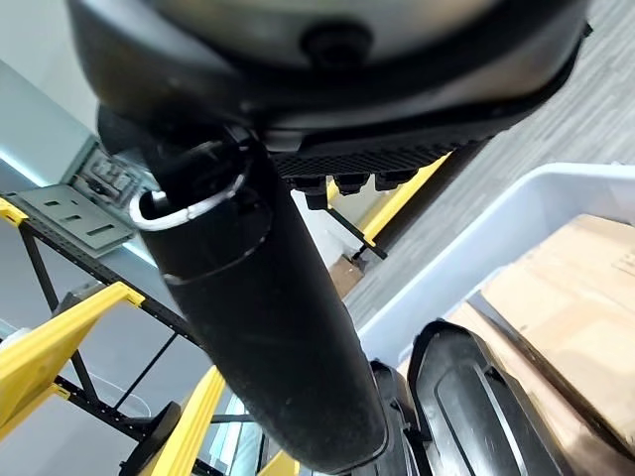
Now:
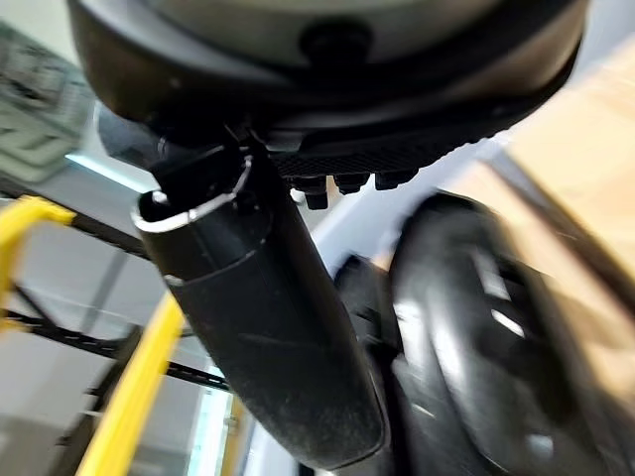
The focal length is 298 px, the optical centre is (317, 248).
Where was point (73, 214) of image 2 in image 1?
[143, 297]
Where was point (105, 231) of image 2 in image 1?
[165, 314]
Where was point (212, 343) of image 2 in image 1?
on the gripper
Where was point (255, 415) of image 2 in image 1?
on the gripper
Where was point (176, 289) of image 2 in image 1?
on the gripper
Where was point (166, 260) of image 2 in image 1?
on the gripper
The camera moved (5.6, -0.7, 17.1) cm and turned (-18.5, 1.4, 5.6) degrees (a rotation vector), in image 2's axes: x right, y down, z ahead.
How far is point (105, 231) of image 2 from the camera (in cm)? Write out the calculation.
Same point in image 1: (165, 314)
Lens distortion: small
Without the rotation = (165, 314) rotated by (18.5, -1.4, -5.6) degrees = (162, 232)
Shift in x = 162 - 105 = 57 px
Pixels from centre = 162 - 317 = -155 px
Depth = (focal length · move right - pixels from centre · move ahead) / shift = (298 · 5.6 - (-155) · 17.1) / 57 = (1668.8 - (-2650.5)) / 57 = 4319.3 / 57 = 75.8 cm
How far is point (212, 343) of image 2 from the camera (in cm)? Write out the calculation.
Same point in image 1: it moves with the camera, so can't triangulate
Depth ≈ 7.0 cm
